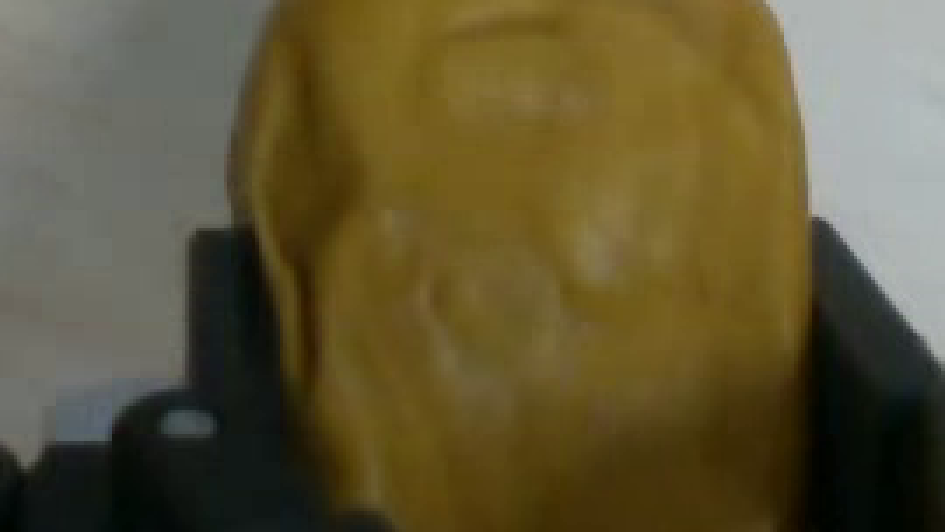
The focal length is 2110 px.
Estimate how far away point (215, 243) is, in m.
0.181
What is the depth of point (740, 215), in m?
0.169
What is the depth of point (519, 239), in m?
0.165
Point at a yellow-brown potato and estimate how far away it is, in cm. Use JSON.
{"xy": [523, 148], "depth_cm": 16.9}
